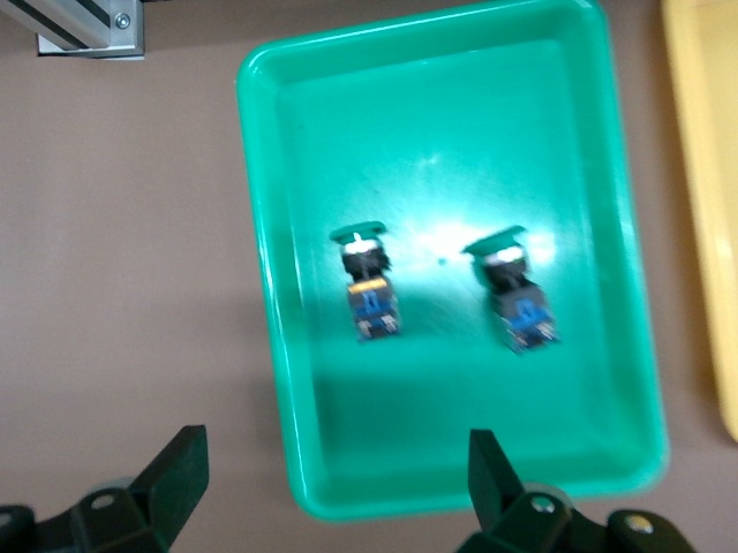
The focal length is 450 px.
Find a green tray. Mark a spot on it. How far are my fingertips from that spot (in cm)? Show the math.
Where the fingertips would meet: at (342, 440), depth ~ 16.4 cm
Green tray: at (457, 126), depth ~ 32.0 cm
Ahead = object depth - fingertip depth = 32.0 - 16.4 = 15.6 cm
Right of the fingertips ~ 7.2 cm
Down from the fingertips ~ -16.9 cm
Distance = sqrt(ahead**2 + right**2 + down**2) = sqrt(15.6**2 + 7.2**2 + (-16.9)**2) = 24.1 cm
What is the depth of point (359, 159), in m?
0.326
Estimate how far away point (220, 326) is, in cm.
33.5
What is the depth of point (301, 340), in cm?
32.5
